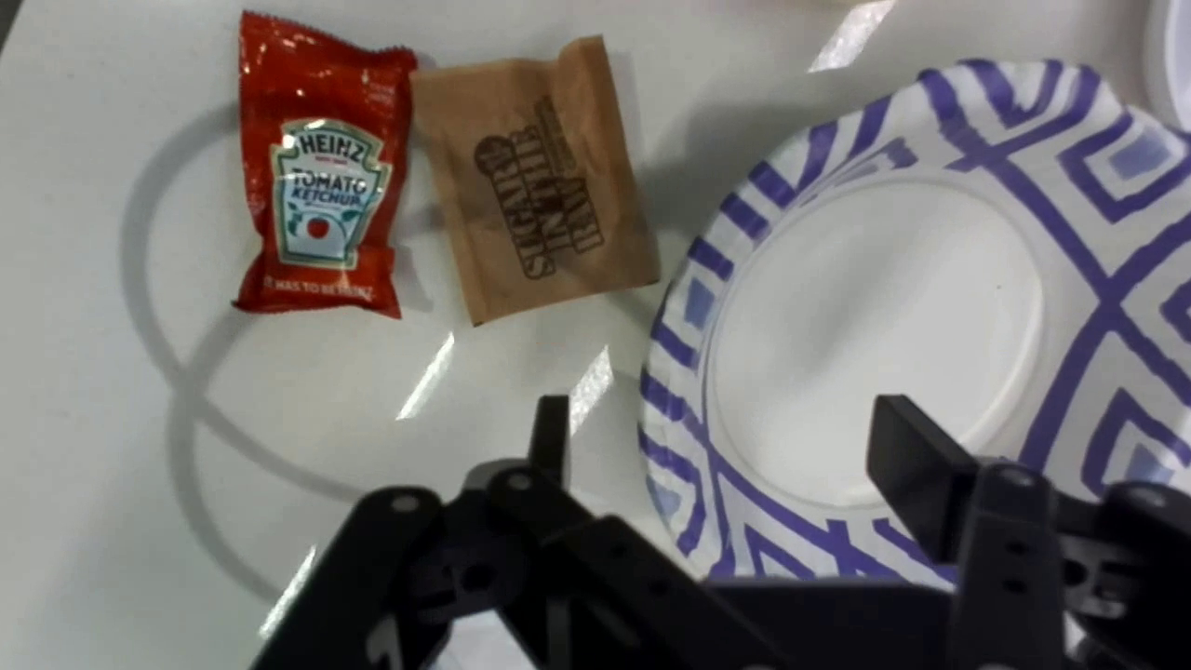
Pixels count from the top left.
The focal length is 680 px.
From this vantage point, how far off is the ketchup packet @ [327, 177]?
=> Approx. 0.162 metres.
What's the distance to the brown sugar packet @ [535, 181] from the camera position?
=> Approx. 0.163 metres.
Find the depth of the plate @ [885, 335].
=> Approx. 0.202 metres.
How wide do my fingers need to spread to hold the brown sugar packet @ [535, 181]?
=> Approx. 0.048 metres.
